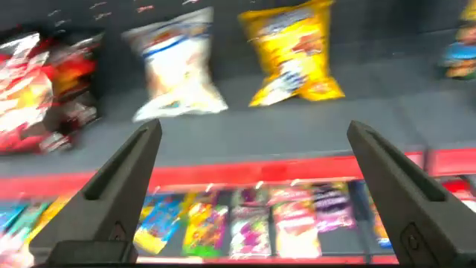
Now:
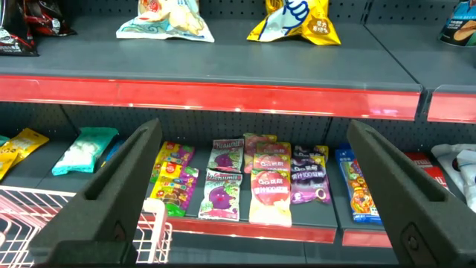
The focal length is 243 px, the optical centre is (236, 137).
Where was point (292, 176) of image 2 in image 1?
[316, 204]
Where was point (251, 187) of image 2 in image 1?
[277, 220]
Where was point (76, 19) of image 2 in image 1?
[103, 97]
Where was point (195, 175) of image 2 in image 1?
[225, 212]
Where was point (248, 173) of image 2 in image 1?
[273, 206]
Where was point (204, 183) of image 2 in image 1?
[234, 220]
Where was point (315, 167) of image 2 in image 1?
[337, 193]
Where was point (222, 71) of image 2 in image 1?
[236, 149]
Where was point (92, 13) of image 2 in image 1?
[116, 87]
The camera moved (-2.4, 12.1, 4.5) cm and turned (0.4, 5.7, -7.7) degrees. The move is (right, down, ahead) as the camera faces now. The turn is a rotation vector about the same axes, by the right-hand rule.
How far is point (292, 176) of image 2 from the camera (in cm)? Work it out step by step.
Match in image 1: (316, 204)
Lens distortion: small
Without the rotation = (316, 204) rotated by (-0.4, -5.7, 7.7) degrees = (281, 212)
Disparity in y = 212 − 176 = 36 px
Pixels from centre = 212 − 137 = 75 px
Depth = (focal length × move down − pixels from centre × move ahead) ÷ disparity = (243 × 12.1 − 75 × 4.5) ÷ 36 = (2940.3 − 337.5) ÷ 36 = 2602.8 ÷ 36 = 72.3 cm
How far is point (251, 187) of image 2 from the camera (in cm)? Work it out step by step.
Match in image 1: (277, 220)
Lens distortion: small
Without the rotation = (277, 220) rotated by (-0.4, -5.7, 7.7) degrees = (241, 224)
Disparity in y = 224 − 187 = 37 px
Pixels from centre = 224 − 137 = 87 px
Depth = (focal length × move down − pixels from centre × move ahead) ÷ disparity = (243 × 12.1 − 87 × 4.5) ÷ 37 = (2940.3 − 391.5) ÷ 37 = 2548.8 ÷ 37 = 68.9 cm
